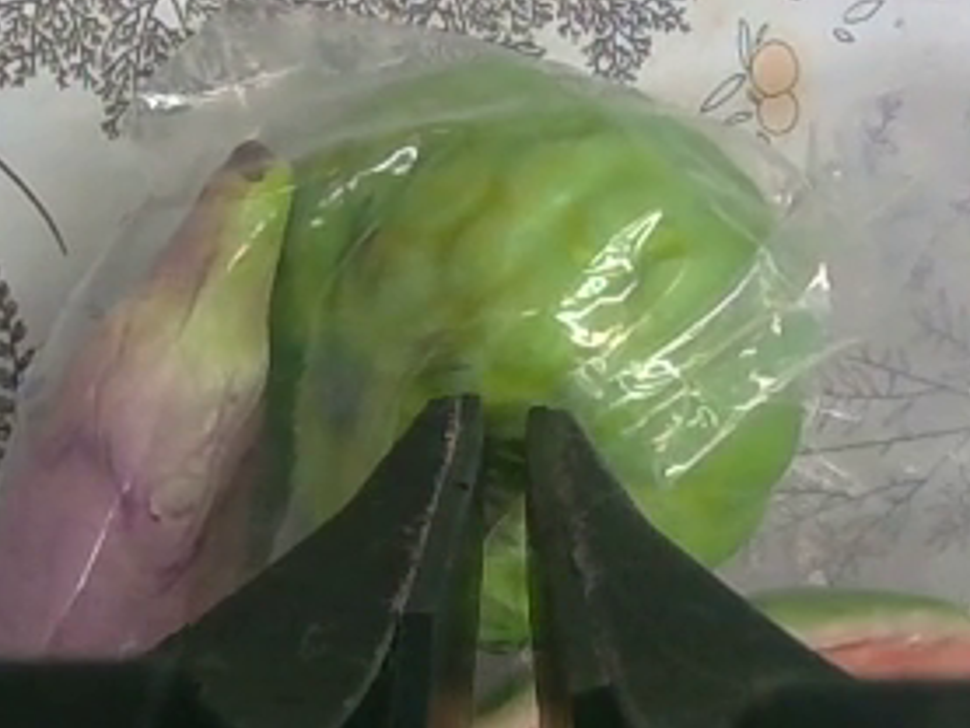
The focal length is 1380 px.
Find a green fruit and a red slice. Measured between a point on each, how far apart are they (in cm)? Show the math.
Green fruit: pixel (527, 239), depth ~ 15.2 cm
Red slice: pixel (894, 628), depth ~ 16.0 cm
Gap across the image ~ 6.2 cm
Depth gap = 16.0 - 15.2 = 0.8 cm
Straight-line distance = sqrt(gap across the image**2 + depth gap**2) = sqrt(6.2**2 + 0.8**2) = 6.3 cm
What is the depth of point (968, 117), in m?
0.26
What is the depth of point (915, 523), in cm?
27.3
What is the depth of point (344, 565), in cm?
9.7
